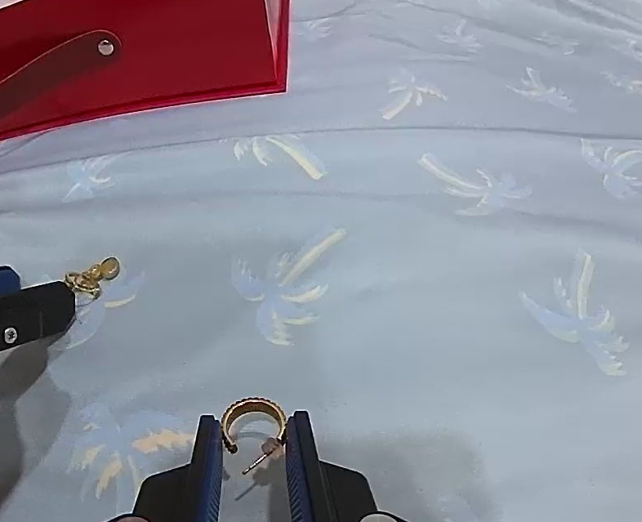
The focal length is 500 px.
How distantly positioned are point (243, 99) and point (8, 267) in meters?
0.164

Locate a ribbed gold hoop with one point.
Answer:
[249, 409]

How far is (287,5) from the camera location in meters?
0.370

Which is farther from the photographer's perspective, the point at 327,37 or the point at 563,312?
the point at 327,37

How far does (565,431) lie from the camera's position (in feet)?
0.438

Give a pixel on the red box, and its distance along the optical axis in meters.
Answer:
[106,46], 0.257 meters

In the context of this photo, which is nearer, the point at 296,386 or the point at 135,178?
the point at 296,386

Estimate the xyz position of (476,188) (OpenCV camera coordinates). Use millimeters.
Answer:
(68, -32, 213)

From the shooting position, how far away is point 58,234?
0.210 m

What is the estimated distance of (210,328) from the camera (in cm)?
16.8

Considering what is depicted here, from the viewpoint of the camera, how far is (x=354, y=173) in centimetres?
22.4

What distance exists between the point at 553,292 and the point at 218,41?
215 millimetres

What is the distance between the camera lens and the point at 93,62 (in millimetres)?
263

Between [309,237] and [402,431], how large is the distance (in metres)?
0.087

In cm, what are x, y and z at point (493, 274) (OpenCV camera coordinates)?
(6.3, 0.4, 17.8)

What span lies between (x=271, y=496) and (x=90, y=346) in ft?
0.283

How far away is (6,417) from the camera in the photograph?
5.68 inches

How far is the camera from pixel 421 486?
0.126 metres

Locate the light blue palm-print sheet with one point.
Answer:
(498, 266)

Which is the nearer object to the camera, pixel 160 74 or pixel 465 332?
pixel 465 332
